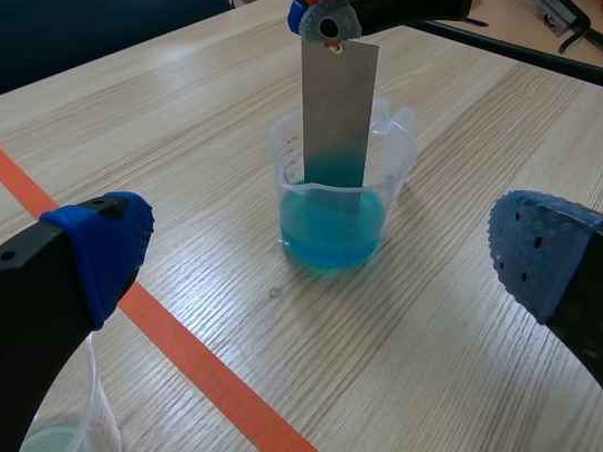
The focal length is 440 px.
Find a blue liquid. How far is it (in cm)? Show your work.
Pixel: (329, 228)
Opposite edges: (280, 227), (381, 231)
Apparent size = sqrt((381 - 280)^2 + (231 - 227)^2) = 101 px
True size ≈ 6.8 cm
Distance from the camera = focal length * true size / apparent size = 440 * 6.8 / 101 = 29.6 cm
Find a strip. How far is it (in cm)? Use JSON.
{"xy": [244, 407], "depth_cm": 23.9}
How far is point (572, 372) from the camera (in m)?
0.256
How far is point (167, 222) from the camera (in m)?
0.344
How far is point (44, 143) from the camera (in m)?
0.421
